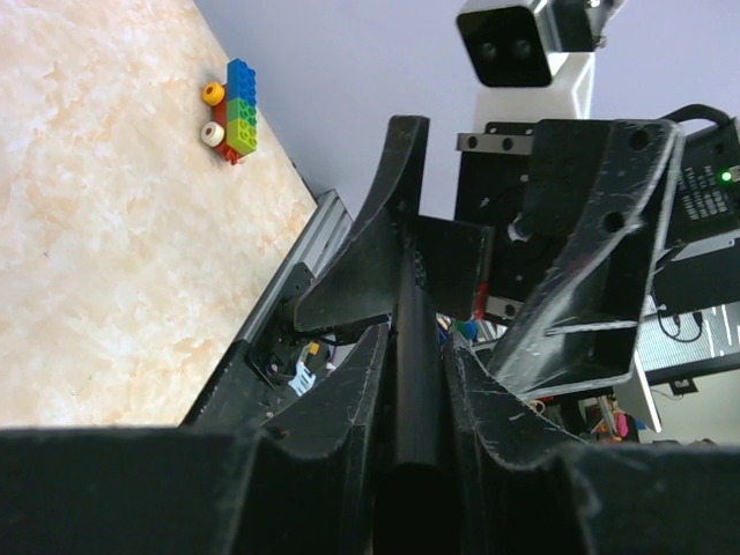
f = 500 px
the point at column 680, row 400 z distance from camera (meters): 4.205
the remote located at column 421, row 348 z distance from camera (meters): 0.122
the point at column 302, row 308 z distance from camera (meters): 0.219
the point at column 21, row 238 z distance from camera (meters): 0.409
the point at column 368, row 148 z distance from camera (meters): 0.843
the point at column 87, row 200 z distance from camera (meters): 0.468
